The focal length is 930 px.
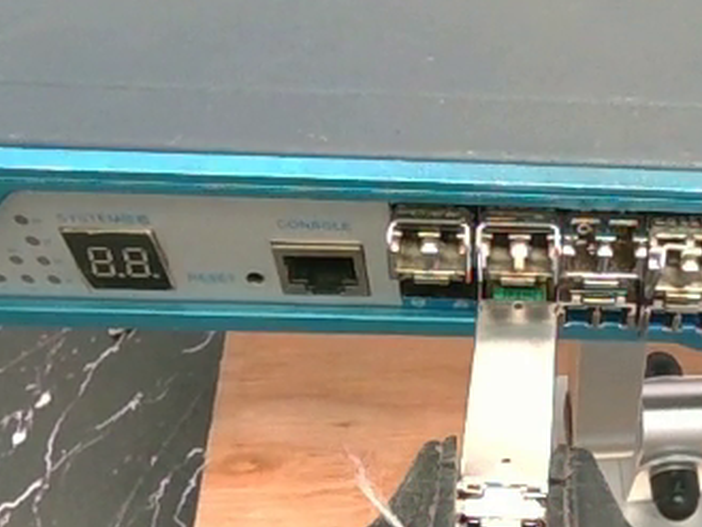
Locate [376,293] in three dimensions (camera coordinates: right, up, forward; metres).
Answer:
(0.005, -0.006, 0.174)

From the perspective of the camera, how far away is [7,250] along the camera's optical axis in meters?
0.18

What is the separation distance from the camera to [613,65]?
163 millimetres

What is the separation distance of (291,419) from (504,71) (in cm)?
33.5

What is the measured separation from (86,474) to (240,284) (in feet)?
1.11

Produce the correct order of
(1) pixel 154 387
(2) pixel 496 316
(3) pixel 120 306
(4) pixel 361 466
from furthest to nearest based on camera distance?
(1) pixel 154 387
(4) pixel 361 466
(3) pixel 120 306
(2) pixel 496 316

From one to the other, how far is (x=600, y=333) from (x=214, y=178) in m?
0.07

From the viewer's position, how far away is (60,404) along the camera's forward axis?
0.51 meters

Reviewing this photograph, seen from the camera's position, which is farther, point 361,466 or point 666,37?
point 361,466

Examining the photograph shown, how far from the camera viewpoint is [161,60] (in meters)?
0.17

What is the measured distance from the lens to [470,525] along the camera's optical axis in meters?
0.12

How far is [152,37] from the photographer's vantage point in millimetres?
179

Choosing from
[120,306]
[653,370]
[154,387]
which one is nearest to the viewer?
[120,306]

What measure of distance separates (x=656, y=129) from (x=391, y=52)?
49mm

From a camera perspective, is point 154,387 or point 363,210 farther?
point 154,387

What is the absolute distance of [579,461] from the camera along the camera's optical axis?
127 millimetres

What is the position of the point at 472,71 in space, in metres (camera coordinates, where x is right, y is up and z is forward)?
(0.022, 0.033, 0.165)

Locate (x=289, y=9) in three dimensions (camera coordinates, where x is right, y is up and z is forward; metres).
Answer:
(-0.010, 0.046, 0.181)

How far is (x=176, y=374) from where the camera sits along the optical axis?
51.2 cm

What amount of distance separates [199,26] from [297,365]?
32.7 centimetres

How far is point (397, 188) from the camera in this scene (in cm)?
15.0

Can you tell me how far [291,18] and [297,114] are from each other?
2.7 cm

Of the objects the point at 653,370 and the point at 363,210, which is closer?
the point at 363,210
